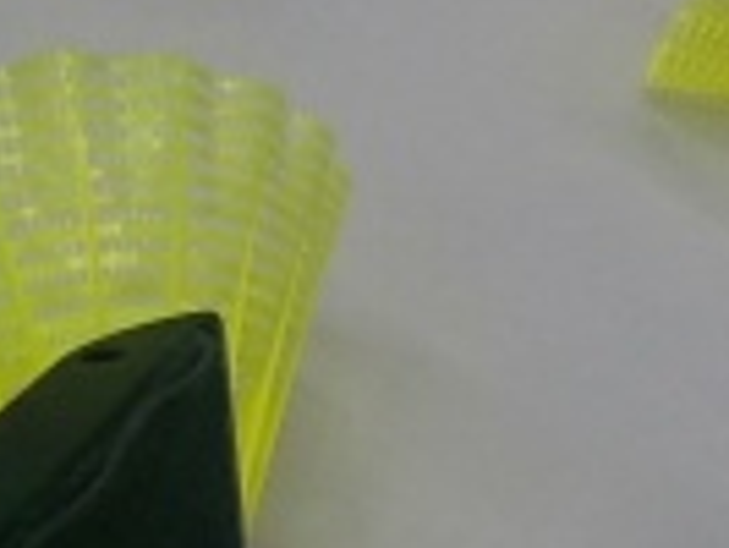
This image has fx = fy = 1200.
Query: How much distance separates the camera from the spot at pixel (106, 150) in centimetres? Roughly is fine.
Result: 15 centimeters.
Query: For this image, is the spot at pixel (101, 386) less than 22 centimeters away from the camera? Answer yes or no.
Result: yes
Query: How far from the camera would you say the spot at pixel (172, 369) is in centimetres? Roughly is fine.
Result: Close to 9 centimeters.
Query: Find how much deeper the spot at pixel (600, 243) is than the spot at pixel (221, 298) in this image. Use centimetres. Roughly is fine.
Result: By about 8 centimeters.
